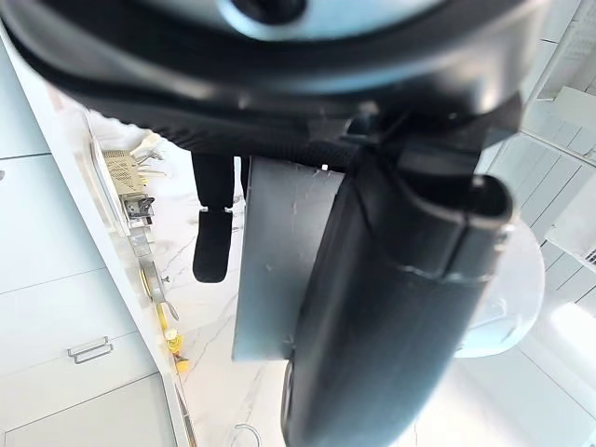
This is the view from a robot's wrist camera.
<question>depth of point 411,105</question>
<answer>~50 mm</answer>
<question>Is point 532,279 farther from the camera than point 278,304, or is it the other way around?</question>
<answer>point 532,279</answer>
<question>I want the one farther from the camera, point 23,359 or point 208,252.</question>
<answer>point 23,359</answer>
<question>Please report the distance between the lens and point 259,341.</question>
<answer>~94 mm</answer>
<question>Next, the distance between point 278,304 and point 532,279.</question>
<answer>~108 mm</answer>
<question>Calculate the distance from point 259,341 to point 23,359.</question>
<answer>~1458 mm</answer>
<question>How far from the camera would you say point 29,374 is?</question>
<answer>~1078 mm</answer>
